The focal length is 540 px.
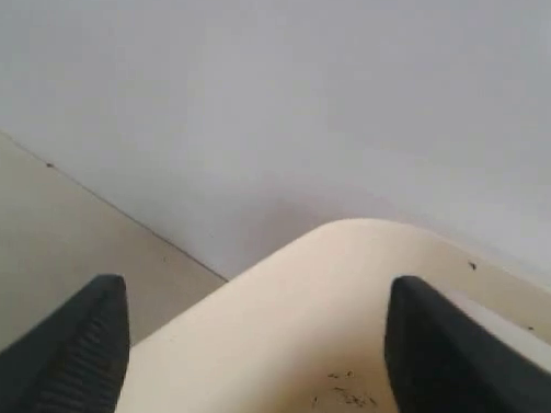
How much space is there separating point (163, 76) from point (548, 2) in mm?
277

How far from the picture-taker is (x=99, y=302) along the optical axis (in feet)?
0.331

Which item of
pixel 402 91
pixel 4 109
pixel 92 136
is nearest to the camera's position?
pixel 402 91

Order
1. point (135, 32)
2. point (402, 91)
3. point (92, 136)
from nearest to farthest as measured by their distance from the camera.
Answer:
point (402, 91), point (135, 32), point (92, 136)

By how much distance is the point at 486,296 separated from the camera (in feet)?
0.984

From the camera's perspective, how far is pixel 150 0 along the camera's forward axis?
39.2 cm

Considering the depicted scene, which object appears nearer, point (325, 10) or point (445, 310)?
point (445, 310)

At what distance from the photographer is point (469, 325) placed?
9.7cm

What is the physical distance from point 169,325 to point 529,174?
0.191 m

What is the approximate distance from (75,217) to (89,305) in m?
0.434

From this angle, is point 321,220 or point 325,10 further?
point 321,220

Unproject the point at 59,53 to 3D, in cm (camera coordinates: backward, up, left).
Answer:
(-49.1, 14.3, 20.2)

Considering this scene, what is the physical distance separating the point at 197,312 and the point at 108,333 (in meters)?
0.136

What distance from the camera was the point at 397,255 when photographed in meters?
0.320

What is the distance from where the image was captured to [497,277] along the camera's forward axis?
0.295 meters

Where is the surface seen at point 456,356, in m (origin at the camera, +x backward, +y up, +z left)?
(-0.089, -0.023, -0.028)

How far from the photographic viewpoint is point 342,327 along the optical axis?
343mm

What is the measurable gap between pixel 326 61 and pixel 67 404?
0.271 meters

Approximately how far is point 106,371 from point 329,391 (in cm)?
28.5

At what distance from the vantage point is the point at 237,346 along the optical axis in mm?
275

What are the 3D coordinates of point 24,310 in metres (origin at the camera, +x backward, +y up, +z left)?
(-0.405, -0.077, 0.187)

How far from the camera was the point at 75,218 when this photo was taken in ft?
1.652

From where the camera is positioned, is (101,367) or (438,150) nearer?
(101,367)
